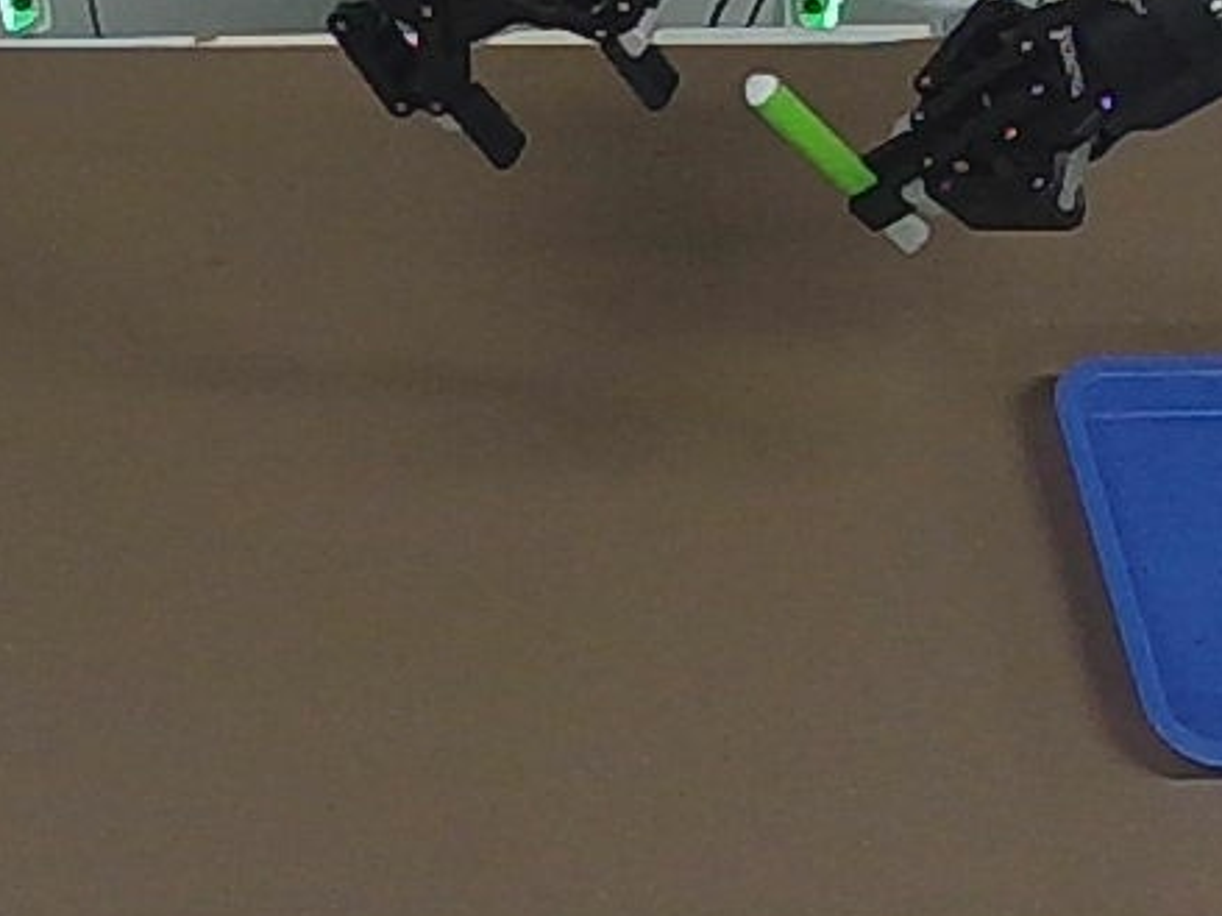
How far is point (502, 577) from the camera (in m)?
0.991
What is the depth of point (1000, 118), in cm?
72.2
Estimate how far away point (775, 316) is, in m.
1.106
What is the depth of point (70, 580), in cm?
98.6
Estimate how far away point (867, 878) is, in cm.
89.5
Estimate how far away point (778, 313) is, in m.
1.106
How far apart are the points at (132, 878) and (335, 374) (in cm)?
33.5
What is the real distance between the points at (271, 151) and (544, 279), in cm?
21.4
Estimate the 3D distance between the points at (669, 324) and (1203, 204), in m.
0.388
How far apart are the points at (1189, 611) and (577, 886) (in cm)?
39.2
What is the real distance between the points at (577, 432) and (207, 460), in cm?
22.7
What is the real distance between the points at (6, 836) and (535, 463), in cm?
37.0
